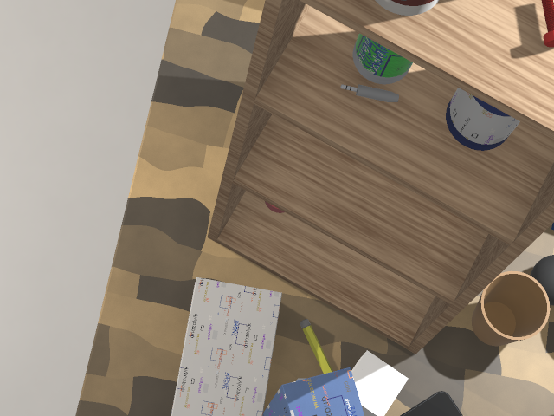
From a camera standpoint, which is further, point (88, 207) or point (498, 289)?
point (88, 207)

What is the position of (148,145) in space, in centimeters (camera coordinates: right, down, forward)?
(-14.5, -7.1, 157.3)

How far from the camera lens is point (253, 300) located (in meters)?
1.494

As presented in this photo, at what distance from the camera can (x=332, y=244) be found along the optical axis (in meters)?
1.550

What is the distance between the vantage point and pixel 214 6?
1.634m

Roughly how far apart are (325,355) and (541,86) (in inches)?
24.88

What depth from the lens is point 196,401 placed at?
1.454m

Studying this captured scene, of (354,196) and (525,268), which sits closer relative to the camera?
(354,196)

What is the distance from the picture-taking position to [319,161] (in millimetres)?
1356

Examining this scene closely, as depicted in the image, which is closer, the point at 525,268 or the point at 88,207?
the point at 525,268

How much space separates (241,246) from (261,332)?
107 millimetres

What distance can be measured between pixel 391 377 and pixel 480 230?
0.210 metres

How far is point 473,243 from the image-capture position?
1349 millimetres

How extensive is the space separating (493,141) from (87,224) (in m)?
1.132

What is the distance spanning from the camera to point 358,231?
1.339 metres

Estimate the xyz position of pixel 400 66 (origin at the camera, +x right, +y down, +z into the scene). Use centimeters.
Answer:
(10.0, -11.5, 112.8)

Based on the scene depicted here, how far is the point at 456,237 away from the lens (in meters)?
1.349

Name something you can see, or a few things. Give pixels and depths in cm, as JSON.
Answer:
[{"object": "cube", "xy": [376, 384], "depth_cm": 146.6}, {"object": "pencil", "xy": [315, 346], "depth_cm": 151.5}]
